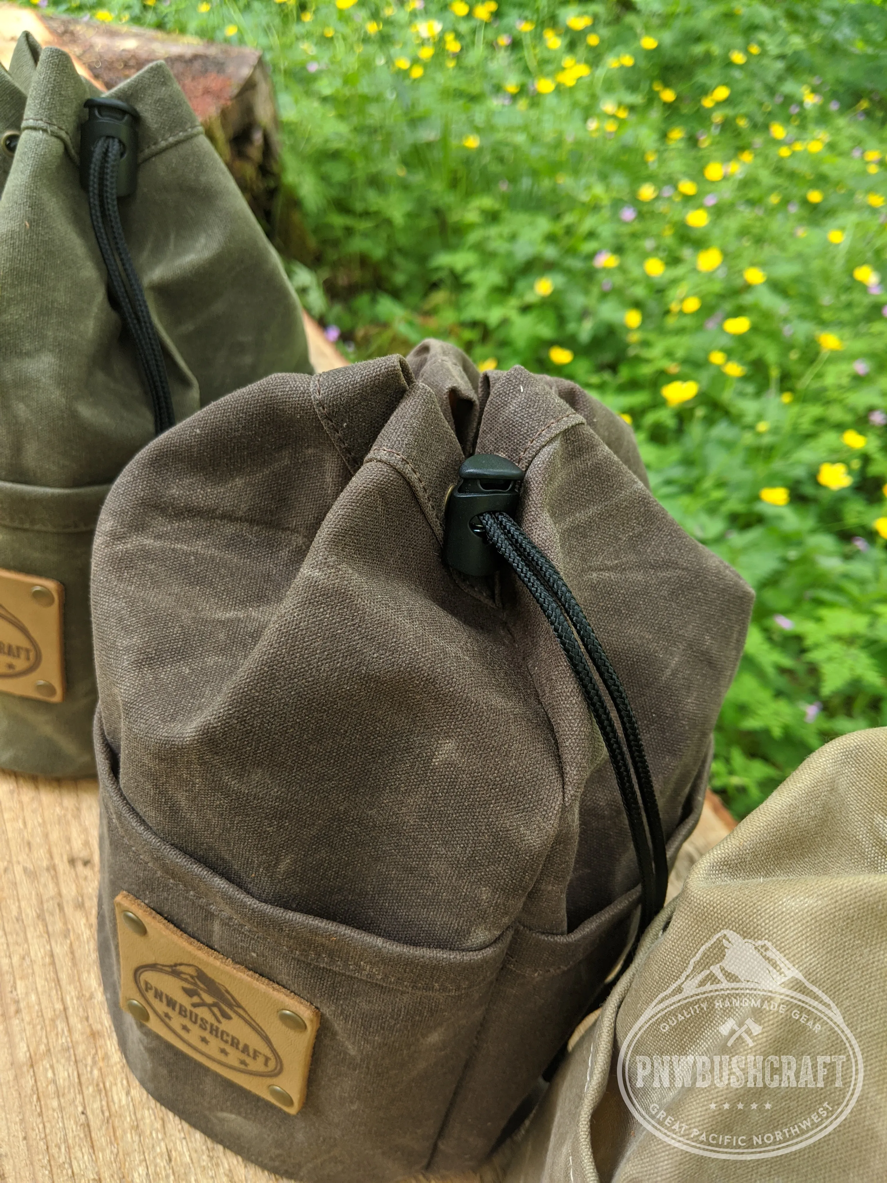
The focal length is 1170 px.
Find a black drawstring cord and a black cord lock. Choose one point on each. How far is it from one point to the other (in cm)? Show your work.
Black drawstring cord: at (610, 687), depth ≈ 26.3 cm
Black cord lock: at (473, 502), depth ≈ 27.1 cm
Gap in the image plane ≈ 5.2 cm
Depth gap = 27.1 − 26.3 = 0.8 cm
Distance = √(gap in the image plane² + depth gap²) = √(5.2² + 0.8²) = 5.3 cm
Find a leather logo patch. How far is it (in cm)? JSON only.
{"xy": [215, 1008], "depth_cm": 28.5}
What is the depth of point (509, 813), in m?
0.26
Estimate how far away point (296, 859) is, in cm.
26.5
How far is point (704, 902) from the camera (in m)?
0.24
